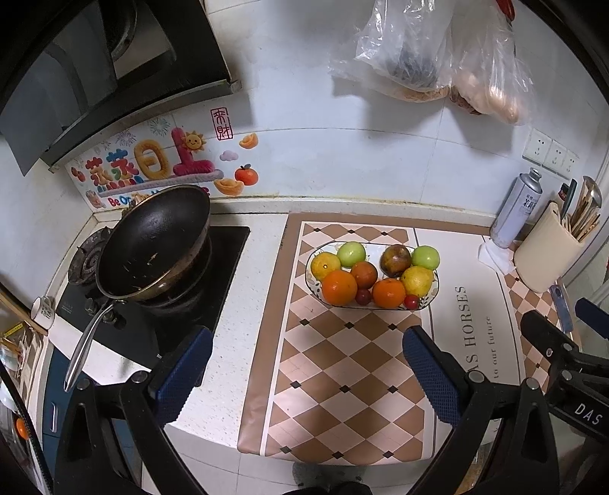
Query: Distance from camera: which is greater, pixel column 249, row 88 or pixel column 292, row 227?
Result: pixel column 292, row 227
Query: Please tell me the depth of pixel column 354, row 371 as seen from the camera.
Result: 35.7 cm
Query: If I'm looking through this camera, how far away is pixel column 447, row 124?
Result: 35.9 cm
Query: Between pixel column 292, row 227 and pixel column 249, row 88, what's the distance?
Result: 34.7 cm
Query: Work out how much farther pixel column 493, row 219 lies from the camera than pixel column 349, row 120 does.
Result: 10.5 cm
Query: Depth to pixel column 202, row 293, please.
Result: 46.8 cm
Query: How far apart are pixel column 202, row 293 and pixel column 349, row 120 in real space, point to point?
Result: 47.4 cm
